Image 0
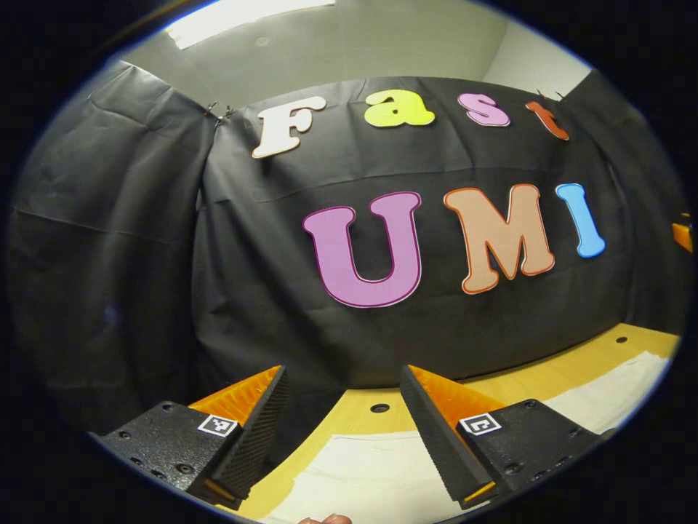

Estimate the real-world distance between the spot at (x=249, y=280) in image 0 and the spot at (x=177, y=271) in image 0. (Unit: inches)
about 9.3 inches
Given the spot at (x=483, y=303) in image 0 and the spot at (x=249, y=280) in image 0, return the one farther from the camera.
the spot at (x=249, y=280) in image 0
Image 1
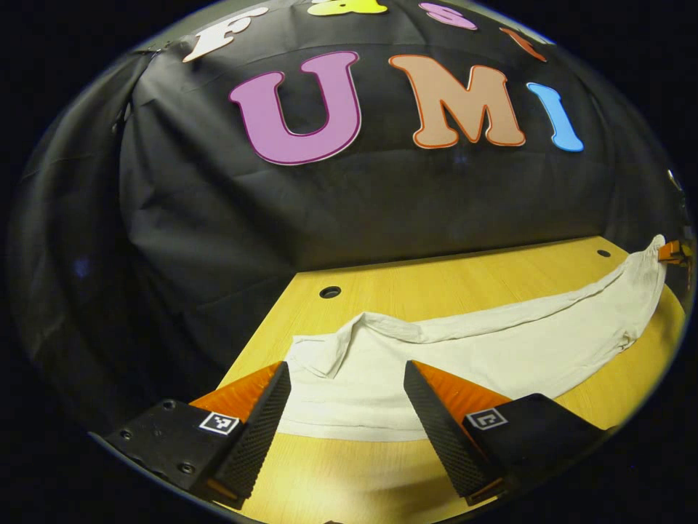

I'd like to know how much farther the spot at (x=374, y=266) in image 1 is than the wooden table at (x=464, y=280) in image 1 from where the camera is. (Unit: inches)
about 6.4 inches
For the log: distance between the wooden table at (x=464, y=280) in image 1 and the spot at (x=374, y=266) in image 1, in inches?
about 9.7 inches
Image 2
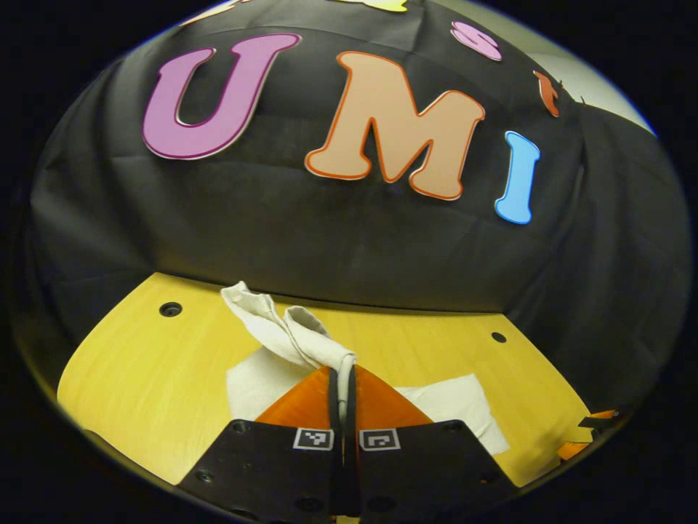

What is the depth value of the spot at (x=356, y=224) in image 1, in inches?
about 21.9 inches
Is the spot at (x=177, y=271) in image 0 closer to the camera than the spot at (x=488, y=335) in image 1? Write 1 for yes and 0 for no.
0
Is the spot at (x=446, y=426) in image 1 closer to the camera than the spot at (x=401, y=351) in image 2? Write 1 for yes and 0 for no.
1
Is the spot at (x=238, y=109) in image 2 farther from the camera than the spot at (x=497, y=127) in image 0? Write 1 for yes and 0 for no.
0
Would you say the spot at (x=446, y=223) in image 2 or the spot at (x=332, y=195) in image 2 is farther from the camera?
the spot at (x=446, y=223) in image 2
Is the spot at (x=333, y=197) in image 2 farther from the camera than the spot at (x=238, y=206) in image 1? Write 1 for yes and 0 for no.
0
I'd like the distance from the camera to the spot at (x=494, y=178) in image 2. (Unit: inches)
about 16.7 inches
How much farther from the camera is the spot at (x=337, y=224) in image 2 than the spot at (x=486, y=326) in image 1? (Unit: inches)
5.1 inches
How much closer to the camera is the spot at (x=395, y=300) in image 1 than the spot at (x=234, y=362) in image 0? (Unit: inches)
5.4 inches
